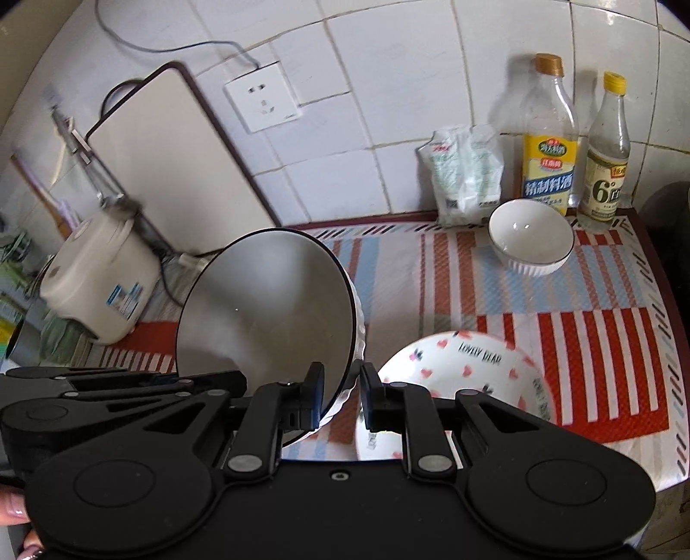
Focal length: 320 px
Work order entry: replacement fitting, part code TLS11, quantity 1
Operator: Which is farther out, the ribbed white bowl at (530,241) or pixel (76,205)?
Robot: pixel (76,205)
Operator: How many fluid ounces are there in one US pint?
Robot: There are 16 US fluid ounces in one US pint.
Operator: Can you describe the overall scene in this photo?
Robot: A black gripper holds a white bowl with a dark rim above a counter covered by a striped, patterned mat. A plate with hearts, a small bowl, a crumpled bag and two bottles sit on the counter. Behind them is a white tiled wall, with a pale appliance and a leaning board on the left.
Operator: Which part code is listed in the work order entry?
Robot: TLS11
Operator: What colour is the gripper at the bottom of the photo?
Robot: The gripper is black.
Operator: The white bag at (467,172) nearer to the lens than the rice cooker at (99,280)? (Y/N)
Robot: Y
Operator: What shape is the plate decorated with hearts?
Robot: The plate is round.
